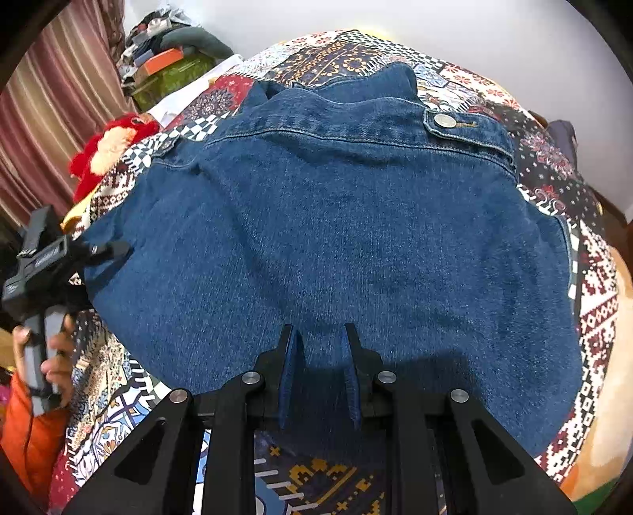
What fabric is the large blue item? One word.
Denim
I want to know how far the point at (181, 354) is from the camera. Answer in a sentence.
The point at (181, 354) sits about 0.122 meters away.
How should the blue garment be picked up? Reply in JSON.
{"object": "blue garment", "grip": "pinch a fold of the fabric", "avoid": "catching the cloth underneath"}
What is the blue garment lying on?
A patterned patchwork cloth
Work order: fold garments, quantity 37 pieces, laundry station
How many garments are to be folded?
The work order calls for 37 pieces to be folded.
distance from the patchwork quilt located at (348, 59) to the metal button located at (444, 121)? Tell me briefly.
Around 0.351 meters, point to point.
